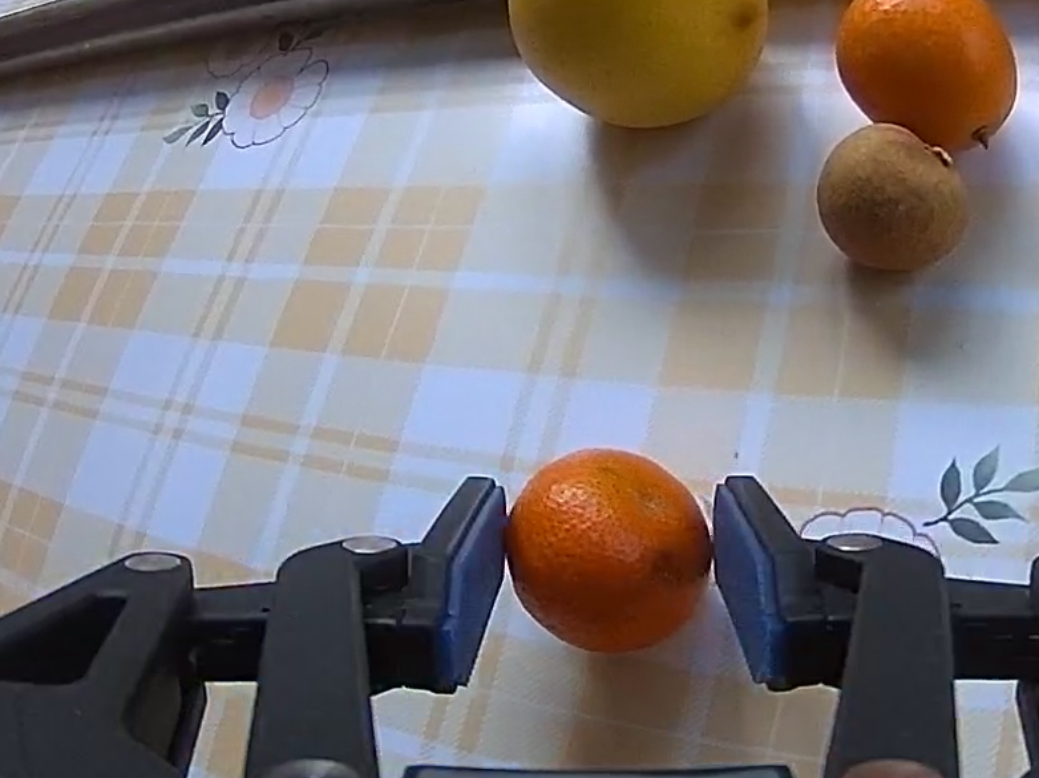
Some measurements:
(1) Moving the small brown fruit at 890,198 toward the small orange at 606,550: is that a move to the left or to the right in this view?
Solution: Left
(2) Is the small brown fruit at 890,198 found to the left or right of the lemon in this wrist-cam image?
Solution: Right
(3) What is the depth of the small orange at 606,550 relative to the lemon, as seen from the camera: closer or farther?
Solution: Closer
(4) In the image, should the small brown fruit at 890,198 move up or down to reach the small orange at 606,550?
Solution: Down
